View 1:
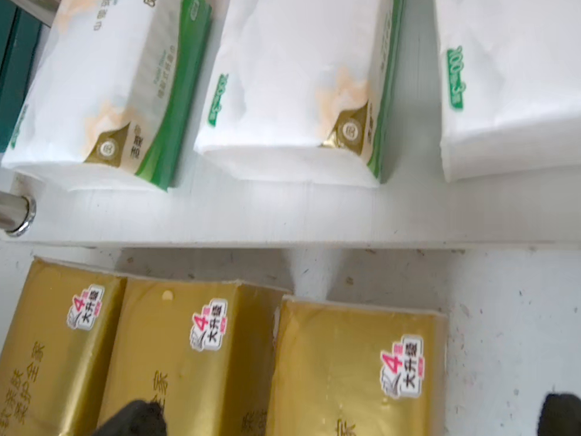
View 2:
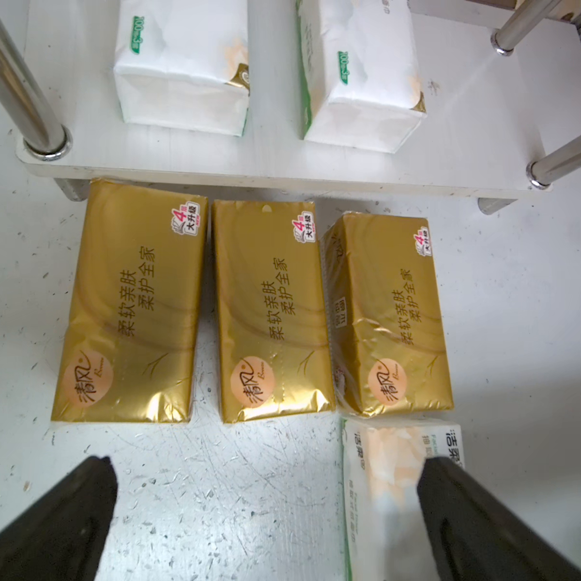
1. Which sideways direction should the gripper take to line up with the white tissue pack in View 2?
Left.
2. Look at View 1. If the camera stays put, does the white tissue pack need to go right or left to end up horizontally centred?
Left.
